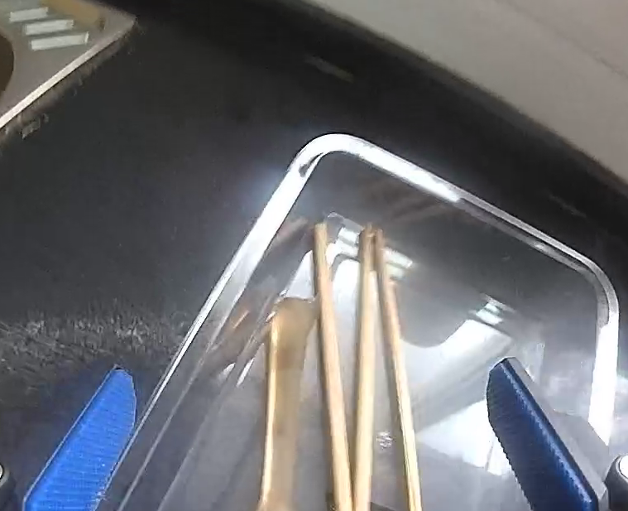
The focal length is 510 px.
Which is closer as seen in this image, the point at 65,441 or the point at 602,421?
the point at 65,441

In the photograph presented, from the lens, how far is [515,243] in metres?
0.28

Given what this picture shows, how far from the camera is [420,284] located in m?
0.29

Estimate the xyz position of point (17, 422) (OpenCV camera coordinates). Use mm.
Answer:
(-139, 81, 202)

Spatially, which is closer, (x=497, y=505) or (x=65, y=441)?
(x=65, y=441)

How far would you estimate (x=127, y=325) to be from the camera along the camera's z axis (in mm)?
243

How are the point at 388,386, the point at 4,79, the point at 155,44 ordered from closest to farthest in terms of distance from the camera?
the point at 388,386, the point at 4,79, the point at 155,44

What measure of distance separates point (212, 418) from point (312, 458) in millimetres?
51

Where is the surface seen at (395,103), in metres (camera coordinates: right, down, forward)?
(0.063, -0.117, 0.377)

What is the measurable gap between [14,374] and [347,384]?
167mm

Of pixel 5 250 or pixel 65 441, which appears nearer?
pixel 65 441

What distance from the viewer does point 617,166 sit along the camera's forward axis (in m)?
0.34

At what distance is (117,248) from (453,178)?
23.0cm

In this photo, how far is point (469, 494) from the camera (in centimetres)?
23.5

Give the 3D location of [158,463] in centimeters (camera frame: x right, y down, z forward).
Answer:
(-6.7, 9.1, 20.1)

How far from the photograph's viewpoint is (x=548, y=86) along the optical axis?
0.32m

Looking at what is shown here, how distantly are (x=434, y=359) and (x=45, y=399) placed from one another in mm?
204

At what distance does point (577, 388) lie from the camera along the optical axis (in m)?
0.25

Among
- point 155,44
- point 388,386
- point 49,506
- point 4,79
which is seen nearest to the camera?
point 49,506

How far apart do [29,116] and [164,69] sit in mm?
105

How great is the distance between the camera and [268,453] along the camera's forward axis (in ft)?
0.73

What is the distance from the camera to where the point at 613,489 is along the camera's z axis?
6.8 centimetres

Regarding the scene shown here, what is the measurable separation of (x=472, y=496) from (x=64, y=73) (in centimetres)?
36.7
